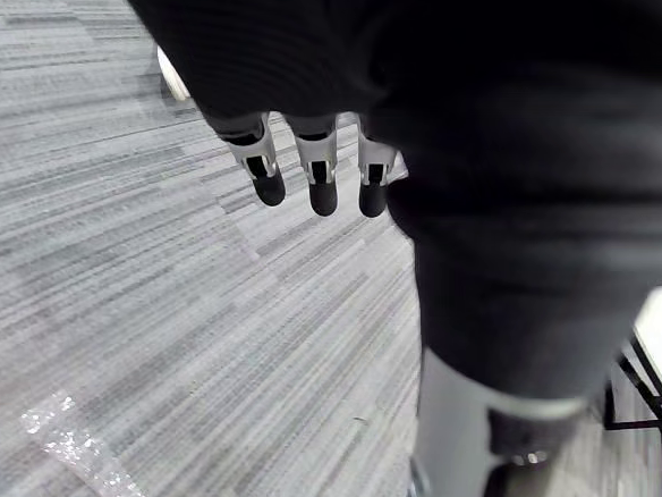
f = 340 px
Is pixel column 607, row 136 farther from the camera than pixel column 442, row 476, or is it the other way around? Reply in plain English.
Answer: From the camera's viewpoint, the farther of pixel column 607, row 136 and pixel column 442, row 476 is pixel column 442, row 476.
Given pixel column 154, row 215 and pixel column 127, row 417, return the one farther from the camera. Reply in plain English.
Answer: Comparing pixel column 154, row 215 with pixel column 127, row 417, the object at greater depth is pixel column 154, row 215.
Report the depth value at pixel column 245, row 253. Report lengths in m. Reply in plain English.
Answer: By my estimate, pixel column 245, row 253 is 0.679 m from the camera.
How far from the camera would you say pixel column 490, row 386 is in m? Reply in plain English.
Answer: Pixel column 490, row 386 has a depth from the camera of 0.068 m.
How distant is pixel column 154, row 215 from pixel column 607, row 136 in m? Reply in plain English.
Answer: Taking depth into account, pixel column 607, row 136 and pixel column 154, row 215 are 0.659 m apart.
